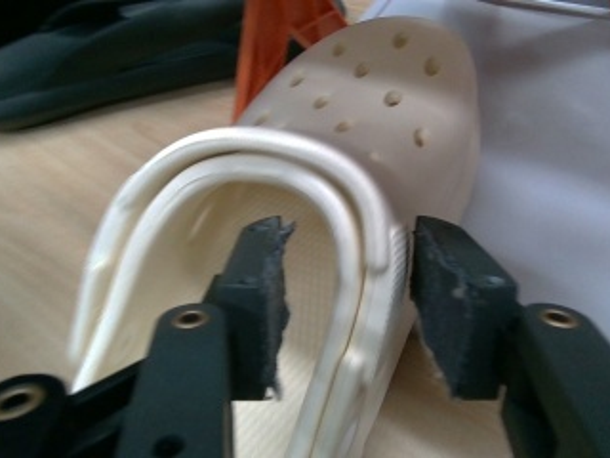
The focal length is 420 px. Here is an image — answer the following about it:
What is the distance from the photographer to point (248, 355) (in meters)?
0.076

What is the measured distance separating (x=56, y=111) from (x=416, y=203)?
26.4 cm

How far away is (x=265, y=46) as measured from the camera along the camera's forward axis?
0.676ft

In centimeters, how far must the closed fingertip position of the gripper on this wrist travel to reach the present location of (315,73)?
9.1

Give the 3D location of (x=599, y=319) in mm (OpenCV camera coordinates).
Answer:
(117, 36, 161)

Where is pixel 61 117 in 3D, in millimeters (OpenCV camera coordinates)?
(-169, -78, 292)

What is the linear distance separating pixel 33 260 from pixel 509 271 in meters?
0.246

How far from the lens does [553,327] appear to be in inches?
2.59

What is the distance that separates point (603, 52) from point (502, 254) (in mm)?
165

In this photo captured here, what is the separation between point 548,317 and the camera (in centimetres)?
6.9

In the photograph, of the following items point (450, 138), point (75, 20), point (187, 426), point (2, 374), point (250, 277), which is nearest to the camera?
point (187, 426)

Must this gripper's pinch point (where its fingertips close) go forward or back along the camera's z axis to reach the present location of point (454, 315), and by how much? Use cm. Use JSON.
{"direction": "back", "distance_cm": 3.5}

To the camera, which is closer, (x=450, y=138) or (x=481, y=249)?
(x=481, y=249)

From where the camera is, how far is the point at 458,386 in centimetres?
7.6

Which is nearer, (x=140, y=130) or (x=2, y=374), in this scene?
(x=2, y=374)

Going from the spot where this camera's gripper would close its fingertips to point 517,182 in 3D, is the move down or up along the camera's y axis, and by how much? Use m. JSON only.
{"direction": "up", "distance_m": 0.030}

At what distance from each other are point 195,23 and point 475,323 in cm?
25.9

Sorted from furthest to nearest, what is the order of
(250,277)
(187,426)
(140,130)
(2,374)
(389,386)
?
(140,130) > (2,374) > (389,386) > (250,277) > (187,426)

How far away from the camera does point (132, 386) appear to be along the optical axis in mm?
67

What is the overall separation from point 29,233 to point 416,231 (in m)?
0.237

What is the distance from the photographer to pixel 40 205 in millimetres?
255

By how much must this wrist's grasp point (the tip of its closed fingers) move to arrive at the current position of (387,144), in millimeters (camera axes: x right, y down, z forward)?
(16, -35, 28)

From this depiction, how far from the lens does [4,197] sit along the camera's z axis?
263 millimetres

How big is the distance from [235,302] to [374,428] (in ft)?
0.380

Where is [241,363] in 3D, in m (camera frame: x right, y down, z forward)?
(-0.012, 0.024, 0.076)

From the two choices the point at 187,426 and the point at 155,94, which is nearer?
the point at 187,426

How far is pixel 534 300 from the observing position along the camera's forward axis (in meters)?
0.170
